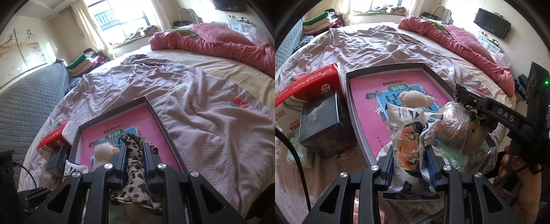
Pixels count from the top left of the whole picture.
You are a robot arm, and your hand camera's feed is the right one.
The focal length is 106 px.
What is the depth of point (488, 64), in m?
0.502
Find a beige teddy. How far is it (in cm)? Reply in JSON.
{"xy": [415, 98], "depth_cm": 16.9}
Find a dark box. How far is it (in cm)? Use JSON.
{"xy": [323, 120], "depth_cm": 9.6}
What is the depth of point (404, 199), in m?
0.083
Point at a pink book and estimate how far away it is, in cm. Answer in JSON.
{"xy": [371, 110], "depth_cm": 18.3}
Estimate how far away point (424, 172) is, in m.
0.092
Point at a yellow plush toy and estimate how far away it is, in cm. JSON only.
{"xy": [475, 136], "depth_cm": 14.1}
